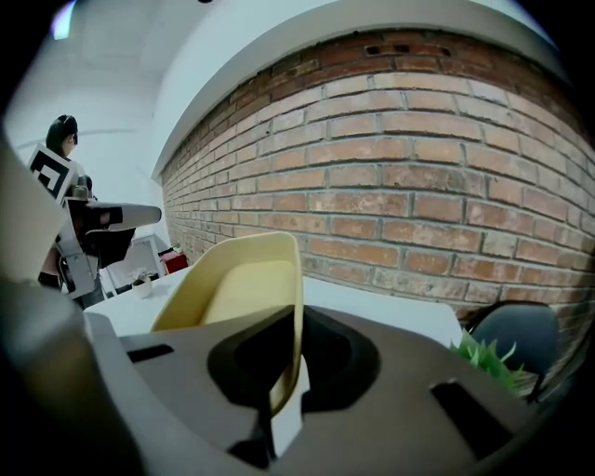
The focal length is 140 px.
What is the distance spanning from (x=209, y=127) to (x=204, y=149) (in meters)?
0.112

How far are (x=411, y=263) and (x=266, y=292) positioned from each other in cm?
30.5

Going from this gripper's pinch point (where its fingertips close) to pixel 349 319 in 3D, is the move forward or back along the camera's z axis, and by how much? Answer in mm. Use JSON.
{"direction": "back", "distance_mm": 26}

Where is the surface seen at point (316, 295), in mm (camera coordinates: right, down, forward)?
(48, 142, 321)

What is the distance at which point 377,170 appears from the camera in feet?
0.833

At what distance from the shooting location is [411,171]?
0.718 ft

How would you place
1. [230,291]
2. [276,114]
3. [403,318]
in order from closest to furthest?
[230,291] < [403,318] < [276,114]

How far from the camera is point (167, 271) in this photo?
3.408 ft

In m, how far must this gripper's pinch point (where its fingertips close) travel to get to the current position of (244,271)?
0.085

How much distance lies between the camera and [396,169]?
233mm

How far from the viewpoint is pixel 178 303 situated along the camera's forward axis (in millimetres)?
119

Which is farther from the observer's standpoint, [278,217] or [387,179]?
[278,217]

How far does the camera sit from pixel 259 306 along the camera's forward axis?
138 mm

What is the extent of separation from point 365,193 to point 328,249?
0.532ft

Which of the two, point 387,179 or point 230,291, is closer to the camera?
point 230,291

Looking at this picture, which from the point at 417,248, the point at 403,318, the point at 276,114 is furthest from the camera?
the point at 276,114

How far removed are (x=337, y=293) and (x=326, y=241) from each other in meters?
0.132

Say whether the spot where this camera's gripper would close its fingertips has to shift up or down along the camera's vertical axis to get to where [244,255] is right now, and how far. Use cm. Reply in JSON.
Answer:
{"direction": "up", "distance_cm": 2.9}

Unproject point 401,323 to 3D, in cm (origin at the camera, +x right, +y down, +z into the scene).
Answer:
(20.0, 16.8, 20.6)

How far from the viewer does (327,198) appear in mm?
327

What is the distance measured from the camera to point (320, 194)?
0.334 m

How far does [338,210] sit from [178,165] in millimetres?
1280

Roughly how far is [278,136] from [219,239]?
53.6 centimetres

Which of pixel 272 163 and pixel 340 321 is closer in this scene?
pixel 340 321

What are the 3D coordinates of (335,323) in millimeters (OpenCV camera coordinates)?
(24, 53, 76)

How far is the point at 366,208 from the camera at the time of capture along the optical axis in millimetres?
285

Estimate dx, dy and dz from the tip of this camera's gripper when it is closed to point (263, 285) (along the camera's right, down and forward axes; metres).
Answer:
(-0.030, 0.003, 0.044)
